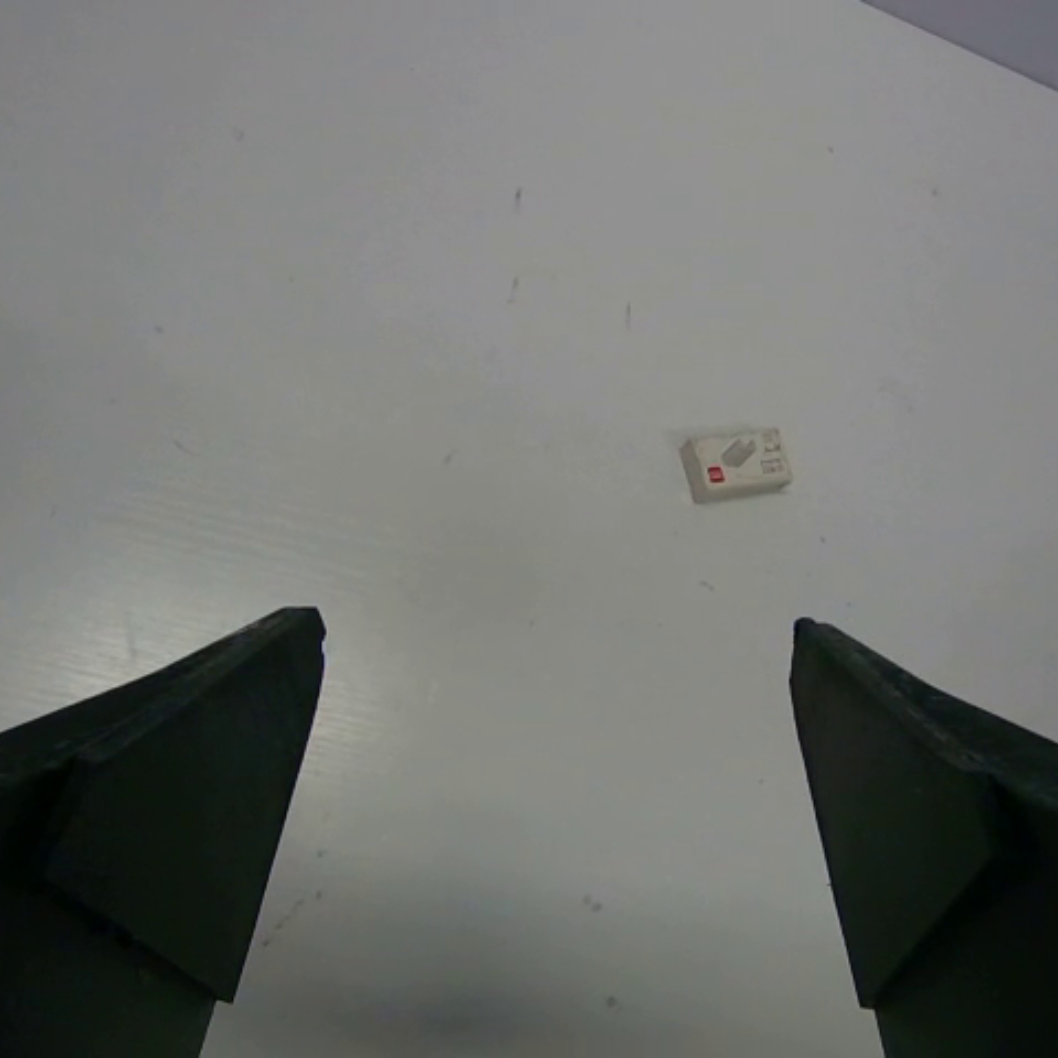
Operator: Does the small white eraser fit in 50 millimeters of space side to side? Reply YES or NO.
Robot: YES
Operator: Say the depth of the small white eraser. Tell me briefly.
Robot: The small white eraser is at a depth of 444 millimeters.
